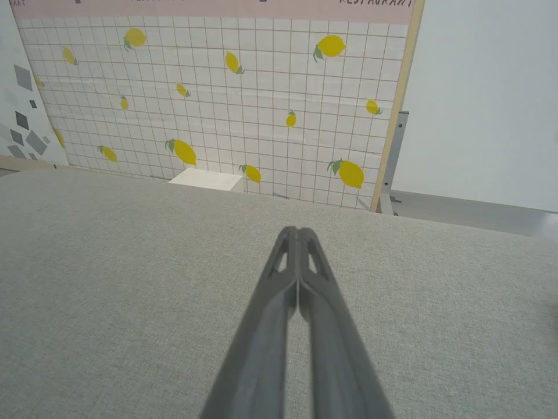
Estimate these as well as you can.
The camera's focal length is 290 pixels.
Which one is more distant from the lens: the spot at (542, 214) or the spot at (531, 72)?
spot at (542, 214)
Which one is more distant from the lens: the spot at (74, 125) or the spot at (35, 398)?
spot at (74, 125)
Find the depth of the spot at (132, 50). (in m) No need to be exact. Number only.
0.90
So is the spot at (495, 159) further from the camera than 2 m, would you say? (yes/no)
no
